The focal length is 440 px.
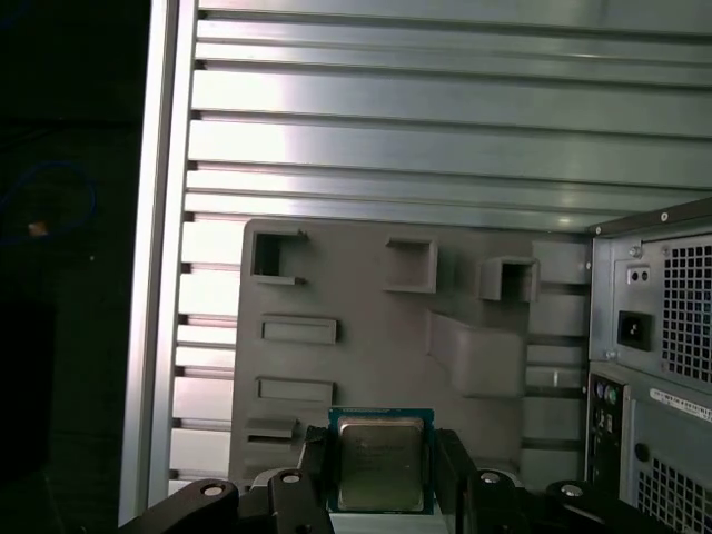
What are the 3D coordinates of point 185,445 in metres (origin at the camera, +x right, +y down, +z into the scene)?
(-0.132, 0.134, 0.337)

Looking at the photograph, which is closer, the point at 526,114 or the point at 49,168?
the point at 526,114

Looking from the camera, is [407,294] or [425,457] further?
[407,294]

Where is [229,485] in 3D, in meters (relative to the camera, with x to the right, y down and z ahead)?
(-0.030, 0.051, 0.105)

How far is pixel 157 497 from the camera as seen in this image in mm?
337

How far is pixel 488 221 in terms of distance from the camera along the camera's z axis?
1.107 feet

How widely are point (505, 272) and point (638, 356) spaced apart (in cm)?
10.1

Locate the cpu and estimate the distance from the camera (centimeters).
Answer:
(378, 473), 14.8 centimeters

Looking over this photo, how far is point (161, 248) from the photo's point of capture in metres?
0.34

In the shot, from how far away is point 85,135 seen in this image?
47.93 inches

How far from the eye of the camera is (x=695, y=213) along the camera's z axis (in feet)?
0.74

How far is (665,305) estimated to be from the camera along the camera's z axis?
269 mm

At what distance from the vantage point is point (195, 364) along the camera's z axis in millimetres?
339

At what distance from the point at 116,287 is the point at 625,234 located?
124.5 centimetres

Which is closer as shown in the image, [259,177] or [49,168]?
[259,177]

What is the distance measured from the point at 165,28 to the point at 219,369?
0.892 feet

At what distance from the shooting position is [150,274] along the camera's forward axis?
1.115ft

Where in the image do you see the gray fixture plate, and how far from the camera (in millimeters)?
(367, 285), 331 millimeters

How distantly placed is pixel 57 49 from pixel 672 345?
155.7 cm

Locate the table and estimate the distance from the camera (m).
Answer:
(391, 110), 0.340 m
